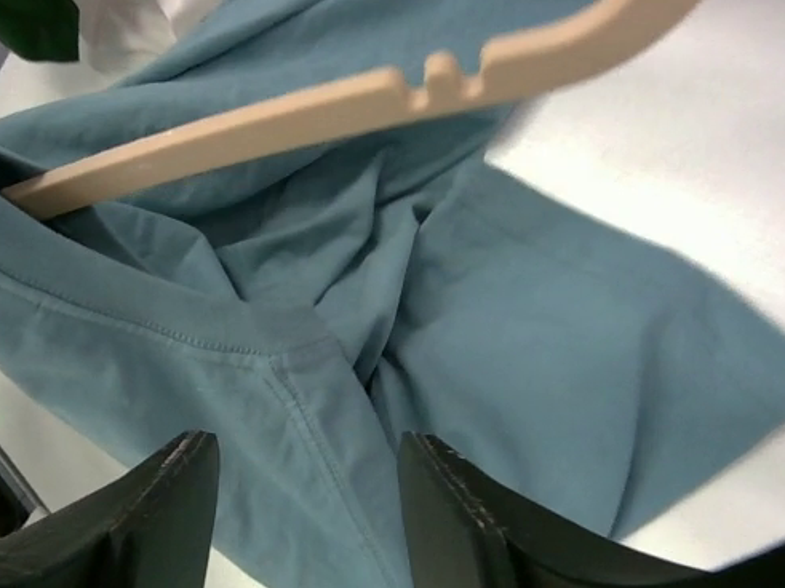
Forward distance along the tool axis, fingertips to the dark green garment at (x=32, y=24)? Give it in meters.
0.39 meters

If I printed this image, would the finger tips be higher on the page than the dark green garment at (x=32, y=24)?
no

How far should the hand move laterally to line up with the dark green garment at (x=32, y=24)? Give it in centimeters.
20 centimeters to the left

